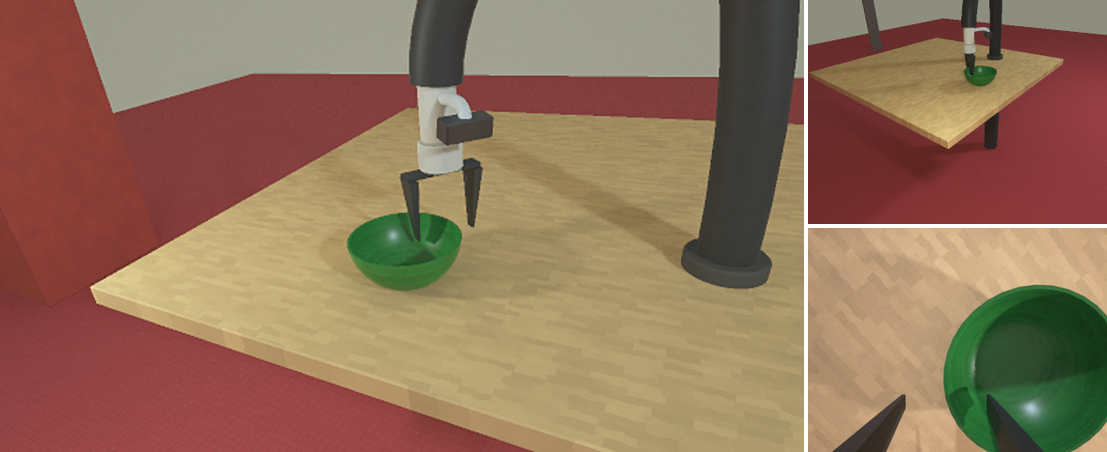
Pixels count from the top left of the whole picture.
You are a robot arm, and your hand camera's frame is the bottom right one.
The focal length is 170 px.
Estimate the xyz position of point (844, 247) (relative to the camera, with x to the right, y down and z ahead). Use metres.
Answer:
(-0.115, -0.094, 0.168)

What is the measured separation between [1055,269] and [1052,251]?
1.9 cm

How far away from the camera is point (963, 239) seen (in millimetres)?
169

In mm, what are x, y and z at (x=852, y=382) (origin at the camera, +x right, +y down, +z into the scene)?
(-117, 48, 185)

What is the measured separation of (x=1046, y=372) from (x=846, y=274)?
0.236 meters

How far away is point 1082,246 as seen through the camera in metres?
0.172

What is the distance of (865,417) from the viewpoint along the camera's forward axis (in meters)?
0.190

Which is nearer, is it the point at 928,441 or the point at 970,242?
the point at 970,242

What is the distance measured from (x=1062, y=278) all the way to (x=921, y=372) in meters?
0.184

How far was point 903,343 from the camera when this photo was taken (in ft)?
0.592

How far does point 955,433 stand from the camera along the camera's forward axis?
19.4cm

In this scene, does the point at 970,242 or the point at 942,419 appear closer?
the point at 970,242

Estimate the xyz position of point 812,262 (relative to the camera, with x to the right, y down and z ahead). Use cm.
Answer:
(-14.9, -8.0, 16.9)

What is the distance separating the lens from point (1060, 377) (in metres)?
0.171

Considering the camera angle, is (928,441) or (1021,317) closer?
(1021,317)

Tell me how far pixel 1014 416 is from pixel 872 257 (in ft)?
0.722

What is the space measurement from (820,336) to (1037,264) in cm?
24.4

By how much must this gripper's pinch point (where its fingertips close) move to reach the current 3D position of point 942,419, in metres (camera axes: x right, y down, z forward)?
(-0.006, 0.034, 0.034)

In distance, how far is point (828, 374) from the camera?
18.3 centimetres

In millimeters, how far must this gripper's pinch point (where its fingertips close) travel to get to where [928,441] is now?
75

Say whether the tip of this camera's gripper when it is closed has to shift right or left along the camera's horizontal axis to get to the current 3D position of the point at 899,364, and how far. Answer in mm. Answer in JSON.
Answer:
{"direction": "left", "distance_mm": 54}

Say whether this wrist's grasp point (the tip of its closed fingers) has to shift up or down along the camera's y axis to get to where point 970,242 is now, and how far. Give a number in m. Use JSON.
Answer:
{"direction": "up", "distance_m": 0.159}

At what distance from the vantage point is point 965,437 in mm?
195

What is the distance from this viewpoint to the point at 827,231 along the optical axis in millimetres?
166

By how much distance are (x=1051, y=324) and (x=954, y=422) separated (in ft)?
0.492
